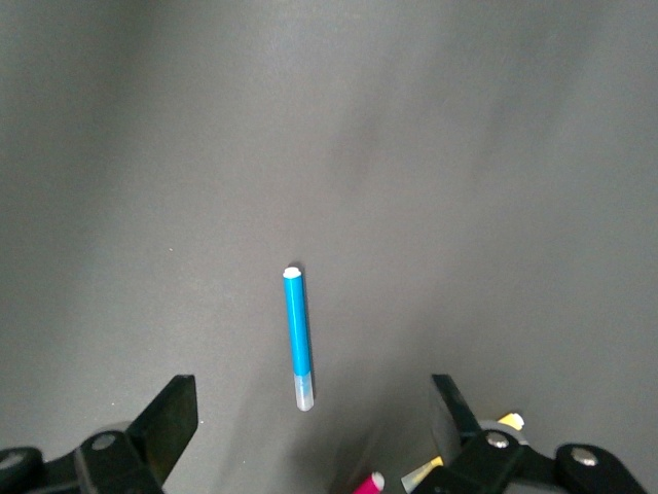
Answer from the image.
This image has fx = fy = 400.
How far into the scene is pixel x=418, y=84, counting from the camera (mm)? Roughly is fine. Number only.
=> 322
Tell me by how much pixel x=572, y=437 is farther from the camera than pixel x=70, y=455. Answer in mm. Roughly is fine. Number only.
=> 285
Please identify which of pixel x=462, y=384 and pixel x=313, y=145 is nearest the camera.
=> pixel x=313, y=145
Who's closer to the camera, pixel x=411, y=342 or pixel x=142, y=80?
=> pixel x=142, y=80
